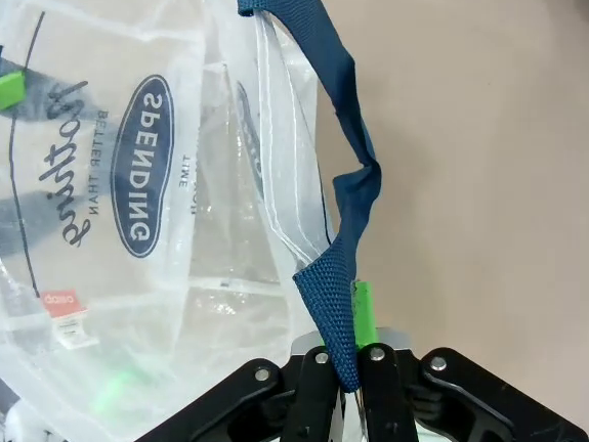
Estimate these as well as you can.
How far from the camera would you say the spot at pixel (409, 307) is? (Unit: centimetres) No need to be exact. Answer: The camera is 36 cm from the spot at pixel (409, 307).
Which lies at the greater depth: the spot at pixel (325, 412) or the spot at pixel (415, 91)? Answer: The spot at pixel (415, 91) is the farther one.
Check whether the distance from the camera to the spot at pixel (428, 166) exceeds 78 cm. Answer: no
